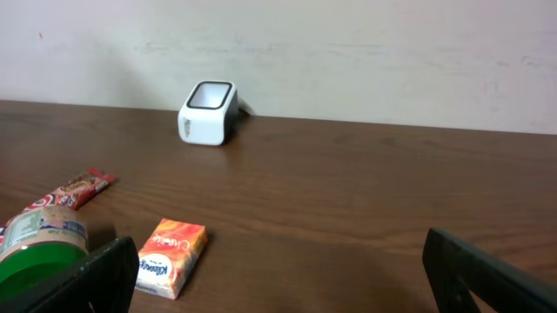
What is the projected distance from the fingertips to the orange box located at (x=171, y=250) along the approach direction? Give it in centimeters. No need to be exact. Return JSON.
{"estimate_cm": 14}
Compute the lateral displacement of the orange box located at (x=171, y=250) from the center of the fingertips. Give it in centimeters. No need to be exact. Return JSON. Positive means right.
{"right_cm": -10}
